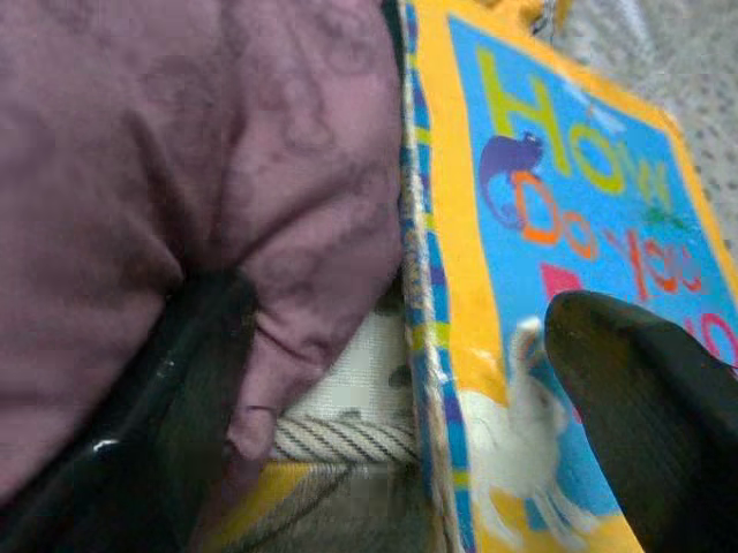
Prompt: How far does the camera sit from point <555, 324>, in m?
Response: Approximately 0.097 m

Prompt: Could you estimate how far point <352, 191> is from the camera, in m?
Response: Approximately 0.100 m

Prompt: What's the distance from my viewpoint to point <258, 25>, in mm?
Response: Approximately 87 mm

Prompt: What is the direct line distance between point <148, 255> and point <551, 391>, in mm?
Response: Approximately 96 mm

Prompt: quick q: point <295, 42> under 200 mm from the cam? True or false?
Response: True

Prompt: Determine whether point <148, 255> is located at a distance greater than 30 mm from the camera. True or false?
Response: True

